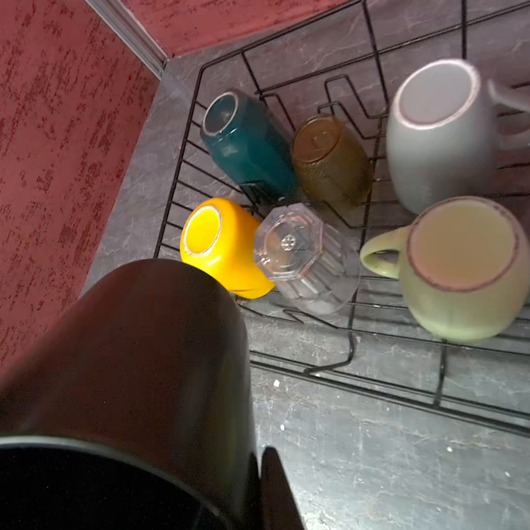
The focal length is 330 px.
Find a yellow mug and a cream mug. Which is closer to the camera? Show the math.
Yellow mug: at (217, 238), depth: about 30.8 cm
Cream mug: at (463, 264), depth: about 19.1 cm
Depths: 19.1 < 30.8
Closer: cream mug
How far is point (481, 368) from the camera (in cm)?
27.8
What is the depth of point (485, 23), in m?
0.35
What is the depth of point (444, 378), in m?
0.29
